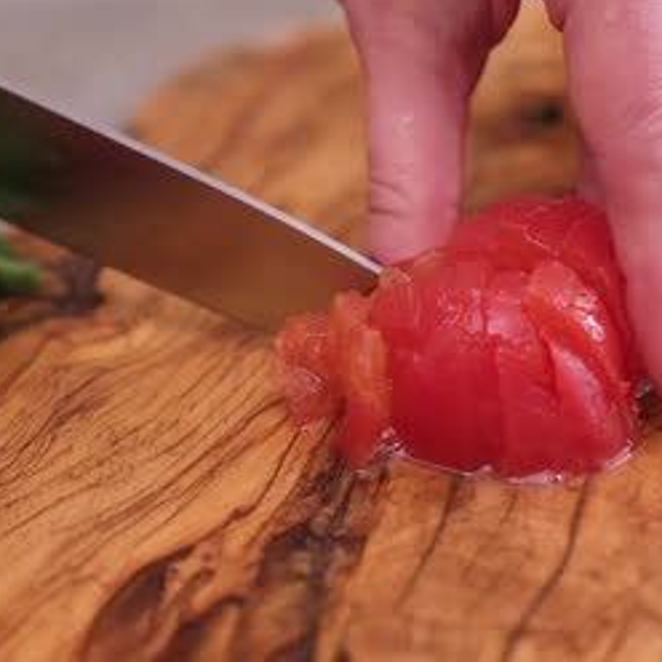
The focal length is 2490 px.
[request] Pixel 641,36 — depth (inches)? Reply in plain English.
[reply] The range from the camera to pixel 641,36 is 16 inches.
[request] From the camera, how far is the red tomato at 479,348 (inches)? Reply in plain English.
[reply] The red tomato at 479,348 lies at roughly 16 inches from the camera.
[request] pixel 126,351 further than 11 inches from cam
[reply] yep
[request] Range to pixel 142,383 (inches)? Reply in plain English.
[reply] By my estimate, pixel 142,383 is 18 inches from the camera.
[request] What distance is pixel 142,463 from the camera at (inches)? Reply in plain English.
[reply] Pixel 142,463 lies at roughly 17 inches from the camera.
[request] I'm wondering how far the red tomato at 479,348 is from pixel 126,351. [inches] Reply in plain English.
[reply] Taking depth into account, pixel 126,351 and the red tomato at 479,348 are 3 inches apart.
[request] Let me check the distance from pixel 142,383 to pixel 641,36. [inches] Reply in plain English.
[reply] From pixel 142,383 to pixel 641,36 it is 5 inches.
